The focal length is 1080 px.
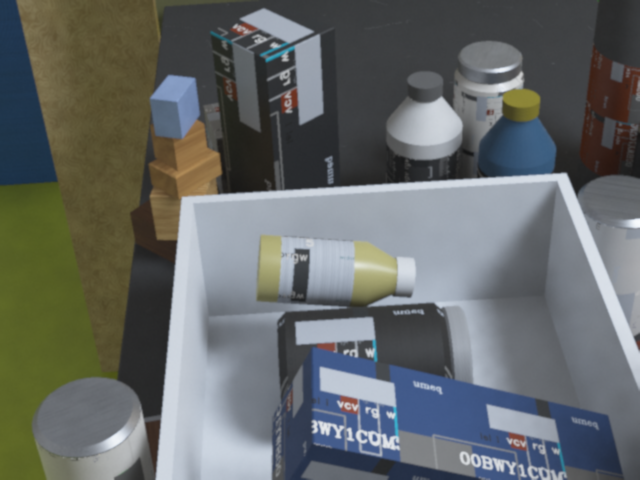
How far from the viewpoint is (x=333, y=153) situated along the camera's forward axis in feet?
3.138

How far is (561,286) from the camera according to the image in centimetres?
84.6

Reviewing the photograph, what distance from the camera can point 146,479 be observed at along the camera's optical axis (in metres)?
0.685

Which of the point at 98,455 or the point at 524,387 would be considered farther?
the point at 524,387

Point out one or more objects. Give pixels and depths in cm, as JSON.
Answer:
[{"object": "block", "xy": [175, 107], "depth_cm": 86.0}, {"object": "cube", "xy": [181, 148], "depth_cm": 88.9}]

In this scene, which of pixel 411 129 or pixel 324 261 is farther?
pixel 411 129

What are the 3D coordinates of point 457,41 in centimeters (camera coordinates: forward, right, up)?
(128.2, 16.3, 23.5)

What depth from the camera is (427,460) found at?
0.598 metres

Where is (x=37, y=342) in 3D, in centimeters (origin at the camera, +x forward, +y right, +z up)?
(217.7, -56.8, -20.6)

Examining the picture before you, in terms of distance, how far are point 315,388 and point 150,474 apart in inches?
5.99

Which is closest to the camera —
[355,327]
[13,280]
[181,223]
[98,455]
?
[98,455]

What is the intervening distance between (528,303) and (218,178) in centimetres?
32.6

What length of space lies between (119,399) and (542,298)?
15.51 inches

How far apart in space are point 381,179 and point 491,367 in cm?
27.9

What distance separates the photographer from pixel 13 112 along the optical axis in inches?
98.58

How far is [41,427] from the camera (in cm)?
65.2

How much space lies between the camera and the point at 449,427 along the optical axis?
0.621m

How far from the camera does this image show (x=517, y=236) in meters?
0.869
